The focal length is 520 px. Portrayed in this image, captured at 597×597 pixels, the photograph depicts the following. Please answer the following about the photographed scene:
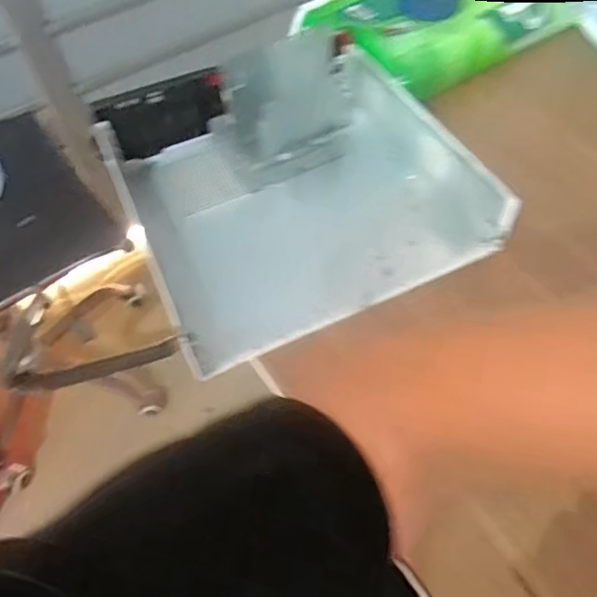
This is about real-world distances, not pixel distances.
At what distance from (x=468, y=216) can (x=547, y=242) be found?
0.084m

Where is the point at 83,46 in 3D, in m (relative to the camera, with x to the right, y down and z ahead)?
(-0.476, -0.557, 1.160)

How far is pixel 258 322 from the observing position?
504mm

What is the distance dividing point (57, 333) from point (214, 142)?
0.767 metres

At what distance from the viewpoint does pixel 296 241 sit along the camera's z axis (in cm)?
55.3

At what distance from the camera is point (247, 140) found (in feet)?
2.021

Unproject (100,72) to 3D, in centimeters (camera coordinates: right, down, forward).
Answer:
(-45.9, -52.2, 121.3)

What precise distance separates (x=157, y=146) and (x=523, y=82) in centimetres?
49.0

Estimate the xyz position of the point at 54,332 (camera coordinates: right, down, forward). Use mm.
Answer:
(-555, 77, 1192)

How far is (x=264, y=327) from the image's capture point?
499mm

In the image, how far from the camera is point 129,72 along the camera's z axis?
125.9 cm

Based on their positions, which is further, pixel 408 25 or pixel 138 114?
pixel 408 25

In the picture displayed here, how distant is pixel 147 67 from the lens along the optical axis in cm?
128.4

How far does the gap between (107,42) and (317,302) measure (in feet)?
3.312

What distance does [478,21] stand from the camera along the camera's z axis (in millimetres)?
667

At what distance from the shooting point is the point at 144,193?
61.1cm

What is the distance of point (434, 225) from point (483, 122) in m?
0.200

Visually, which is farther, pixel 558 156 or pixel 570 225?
pixel 558 156

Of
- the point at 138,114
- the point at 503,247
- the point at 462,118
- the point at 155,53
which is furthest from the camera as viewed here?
the point at 155,53

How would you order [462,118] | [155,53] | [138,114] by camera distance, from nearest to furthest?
[138,114], [462,118], [155,53]

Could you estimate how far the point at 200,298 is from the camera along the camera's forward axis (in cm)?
51.5

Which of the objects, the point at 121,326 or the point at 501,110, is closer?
the point at 501,110

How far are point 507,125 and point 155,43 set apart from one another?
94.6 cm
